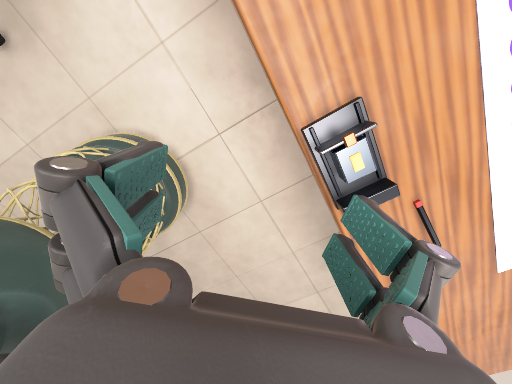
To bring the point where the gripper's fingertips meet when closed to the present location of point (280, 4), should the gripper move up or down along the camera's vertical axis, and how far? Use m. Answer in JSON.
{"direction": "up", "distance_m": 0.257}

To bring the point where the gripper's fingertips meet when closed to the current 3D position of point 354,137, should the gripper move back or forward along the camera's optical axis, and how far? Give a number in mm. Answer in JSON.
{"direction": "forward", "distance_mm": 158}

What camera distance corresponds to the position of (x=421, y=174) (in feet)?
1.22

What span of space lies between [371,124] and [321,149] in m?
0.07

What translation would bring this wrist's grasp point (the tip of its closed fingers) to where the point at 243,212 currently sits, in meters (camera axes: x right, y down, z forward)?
(-0.076, 0.117, 1.125)

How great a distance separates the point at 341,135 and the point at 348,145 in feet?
0.10

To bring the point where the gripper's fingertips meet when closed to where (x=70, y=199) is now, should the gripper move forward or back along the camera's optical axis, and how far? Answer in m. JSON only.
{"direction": "back", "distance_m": 0.071}

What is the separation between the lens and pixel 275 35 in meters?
0.28

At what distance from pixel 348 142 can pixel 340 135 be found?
3.1 centimetres

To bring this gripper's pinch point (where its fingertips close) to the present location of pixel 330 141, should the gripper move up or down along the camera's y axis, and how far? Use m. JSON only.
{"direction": "up", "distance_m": 0.088}

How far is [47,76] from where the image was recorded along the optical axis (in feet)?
3.07

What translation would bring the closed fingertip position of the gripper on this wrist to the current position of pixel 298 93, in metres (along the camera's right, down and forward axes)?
(0.066, -0.161, 0.184)

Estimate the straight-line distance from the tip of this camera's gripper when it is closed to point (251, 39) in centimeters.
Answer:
27.5

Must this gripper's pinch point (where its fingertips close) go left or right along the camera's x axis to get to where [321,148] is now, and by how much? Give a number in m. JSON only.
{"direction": "right", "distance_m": 0.101}

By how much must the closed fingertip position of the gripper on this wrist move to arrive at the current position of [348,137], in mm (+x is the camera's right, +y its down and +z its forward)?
(131, -86, 158)

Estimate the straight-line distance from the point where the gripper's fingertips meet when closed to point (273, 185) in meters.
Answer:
1.06

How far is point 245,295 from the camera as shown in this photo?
156.1cm

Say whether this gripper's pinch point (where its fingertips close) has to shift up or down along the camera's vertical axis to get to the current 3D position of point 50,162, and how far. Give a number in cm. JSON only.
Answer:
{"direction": "up", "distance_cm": 1.9}

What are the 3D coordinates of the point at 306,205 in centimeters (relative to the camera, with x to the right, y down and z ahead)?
(30.8, 8.2, 123.9)

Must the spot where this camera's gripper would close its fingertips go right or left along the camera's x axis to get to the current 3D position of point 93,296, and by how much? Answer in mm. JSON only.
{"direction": "left", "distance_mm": 25}
